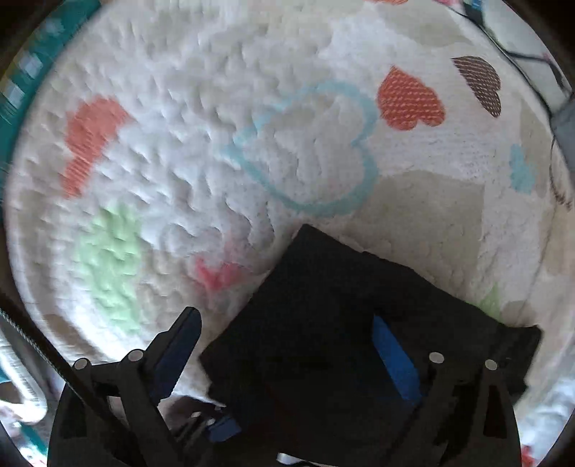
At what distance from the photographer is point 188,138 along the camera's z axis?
0.343 feet

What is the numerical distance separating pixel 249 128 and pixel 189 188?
0.150 feet

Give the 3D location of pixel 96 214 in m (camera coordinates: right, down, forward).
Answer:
(-0.125, -0.021, 0.106)

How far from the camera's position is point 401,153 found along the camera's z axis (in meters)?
0.107

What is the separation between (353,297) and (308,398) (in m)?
0.062

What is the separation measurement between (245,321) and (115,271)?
0.092 meters

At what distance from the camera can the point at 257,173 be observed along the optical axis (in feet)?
0.353

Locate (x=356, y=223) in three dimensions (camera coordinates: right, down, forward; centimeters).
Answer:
(3.7, -1.2, 11.0)

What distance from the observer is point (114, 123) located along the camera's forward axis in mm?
98

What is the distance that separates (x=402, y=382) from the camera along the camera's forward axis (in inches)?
2.55

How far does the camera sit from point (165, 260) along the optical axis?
0.364 feet

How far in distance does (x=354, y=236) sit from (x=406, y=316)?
53 millimetres

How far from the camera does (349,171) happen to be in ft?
0.355

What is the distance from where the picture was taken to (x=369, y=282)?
10.7cm

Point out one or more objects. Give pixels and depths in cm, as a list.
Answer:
- quilt [216, 108]: 10.3 cm
- pants [341, 287]: 10.7 cm
